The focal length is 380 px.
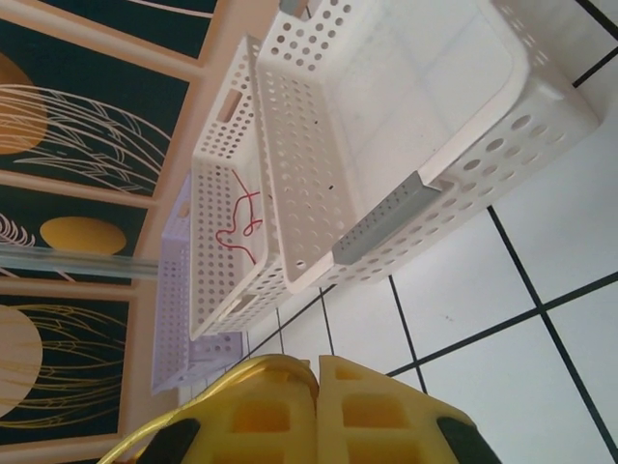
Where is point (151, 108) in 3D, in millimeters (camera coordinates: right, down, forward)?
(-269, -217, 647)

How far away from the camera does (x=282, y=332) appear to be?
460mm

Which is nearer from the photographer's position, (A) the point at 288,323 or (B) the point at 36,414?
(A) the point at 288,323

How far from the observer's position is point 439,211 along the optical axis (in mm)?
226

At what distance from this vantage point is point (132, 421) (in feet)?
2.742

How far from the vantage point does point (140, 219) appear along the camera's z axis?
0.886 m

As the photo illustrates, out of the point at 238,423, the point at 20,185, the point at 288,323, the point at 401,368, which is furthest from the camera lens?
the point at 20,185

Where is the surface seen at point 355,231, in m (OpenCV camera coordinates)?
(0.027, -0.003, 0.222)

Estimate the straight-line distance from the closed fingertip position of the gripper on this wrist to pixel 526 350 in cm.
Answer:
16.9

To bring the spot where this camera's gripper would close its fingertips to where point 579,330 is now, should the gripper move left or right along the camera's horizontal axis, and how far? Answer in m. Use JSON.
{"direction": "right", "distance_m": 0.134}

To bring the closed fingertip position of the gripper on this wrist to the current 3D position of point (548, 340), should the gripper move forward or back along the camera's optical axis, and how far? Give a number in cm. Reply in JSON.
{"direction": "forward", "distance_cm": 10.8}

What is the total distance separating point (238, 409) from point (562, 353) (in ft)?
0.630

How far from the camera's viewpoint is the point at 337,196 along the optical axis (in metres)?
0.364

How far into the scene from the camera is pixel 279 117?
1.274ft

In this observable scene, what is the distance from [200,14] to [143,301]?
2.373 ft

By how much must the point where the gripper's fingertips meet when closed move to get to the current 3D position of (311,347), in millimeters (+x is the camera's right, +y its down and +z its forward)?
(1, 82, 306)

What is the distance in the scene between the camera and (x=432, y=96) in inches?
11.62

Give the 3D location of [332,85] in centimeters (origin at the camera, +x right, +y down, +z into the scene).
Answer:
(2.7, -16.9, 42.7)

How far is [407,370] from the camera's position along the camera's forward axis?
281 millimetres

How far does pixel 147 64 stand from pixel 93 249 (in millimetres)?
559

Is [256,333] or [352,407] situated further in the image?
[256,333]

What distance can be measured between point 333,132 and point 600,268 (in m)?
0.286

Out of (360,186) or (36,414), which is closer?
(360,186)

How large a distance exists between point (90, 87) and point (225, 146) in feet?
0.739

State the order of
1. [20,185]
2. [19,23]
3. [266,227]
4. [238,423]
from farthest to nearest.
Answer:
[20,185], [19,23], [266,227], [238,423]

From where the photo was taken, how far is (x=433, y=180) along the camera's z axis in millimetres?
180

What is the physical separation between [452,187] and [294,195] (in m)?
0.163
